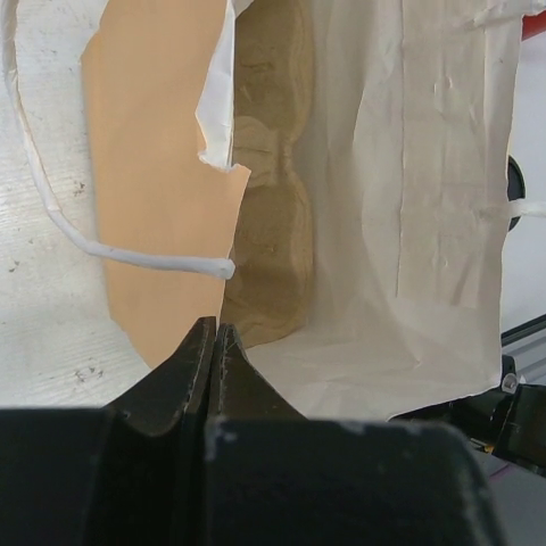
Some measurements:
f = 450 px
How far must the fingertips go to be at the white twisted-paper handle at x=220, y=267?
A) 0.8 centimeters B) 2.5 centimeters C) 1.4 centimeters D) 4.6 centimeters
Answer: B
